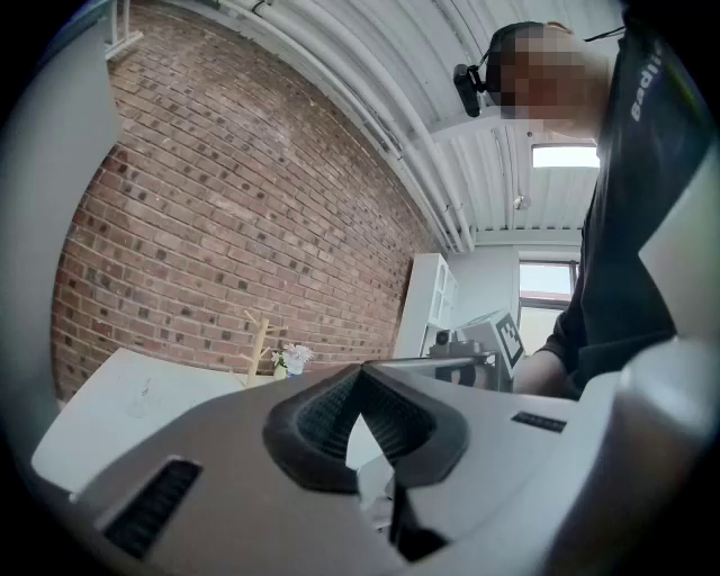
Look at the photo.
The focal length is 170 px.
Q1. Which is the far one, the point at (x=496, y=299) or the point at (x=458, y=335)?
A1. the point at (x=496, y=299)

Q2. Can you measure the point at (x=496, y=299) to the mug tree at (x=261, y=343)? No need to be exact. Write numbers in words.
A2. one hundred seven inches

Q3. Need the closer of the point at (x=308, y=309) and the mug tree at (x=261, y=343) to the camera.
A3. the mug tree at (x=261, y=343)

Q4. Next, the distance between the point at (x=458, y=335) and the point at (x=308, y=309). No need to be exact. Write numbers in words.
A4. thirty-three inches

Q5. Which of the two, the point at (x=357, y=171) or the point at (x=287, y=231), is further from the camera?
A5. the point at (x=357, y=171)

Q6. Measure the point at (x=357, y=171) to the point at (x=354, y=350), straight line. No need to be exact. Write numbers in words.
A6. fifty-three inches

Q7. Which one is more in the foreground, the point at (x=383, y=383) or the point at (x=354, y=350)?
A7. the point at (x=383, y=383)

